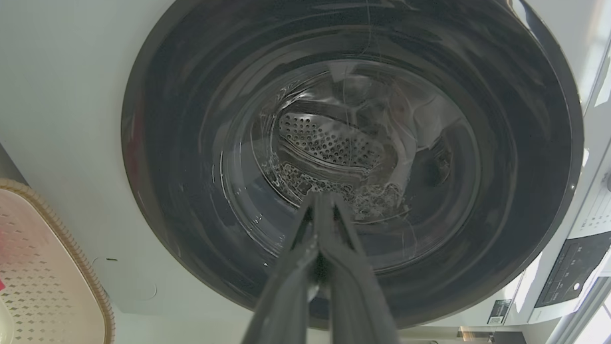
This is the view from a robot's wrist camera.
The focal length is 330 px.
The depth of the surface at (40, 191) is 45.6 centimetres.
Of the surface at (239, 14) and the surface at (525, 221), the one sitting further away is the surface at (525, 221).
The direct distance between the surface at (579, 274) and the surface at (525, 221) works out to 18.2 centimetres.
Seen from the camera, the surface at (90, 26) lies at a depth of 31.9 centimetres.
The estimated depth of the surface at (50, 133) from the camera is 39.7 centimetres.
